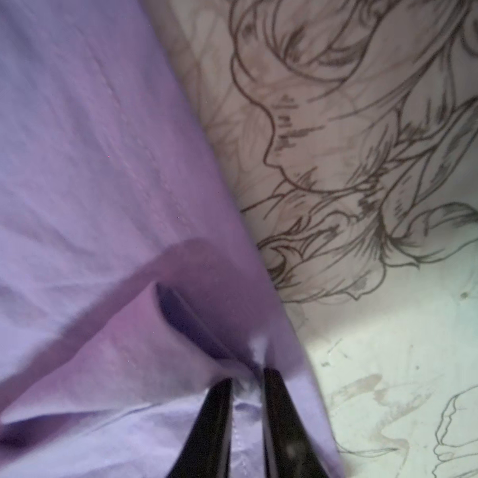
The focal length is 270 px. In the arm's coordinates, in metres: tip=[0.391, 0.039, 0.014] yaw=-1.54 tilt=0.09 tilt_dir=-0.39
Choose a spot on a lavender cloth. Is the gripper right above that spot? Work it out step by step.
Lavender cloth: at (16, 165)
Going straight down, the gripper lands at: (249, 386)
Gap right in the image ≈ -0.057 m
Gap up in the image ≈ 0.073 m
Image right, in the arm's axes = (cos(yaw), sin(yaw)) = (cos(-1.54), sin(-1.54)) = (0.031, -1.000)
Image up, in the arm's axes = (-sin(yaw), cos(yaw)) = (1.000, 0.031)
Move = gap right * image right + gap up * image up = -0.057 * (0.031, -1.000) + 0.073 * (1.000, 0.031) = (0.071, 0.059) m
Target = tip + move = (0.391, 0.039) + (0.071, 0.059) = (0.462, 0.098) m
Length of the move = sqrt(0.071^2 + 0.059^2) = 0.092 m
Lined up (within 0.02 m)? 0.092 >= 0.02, so no
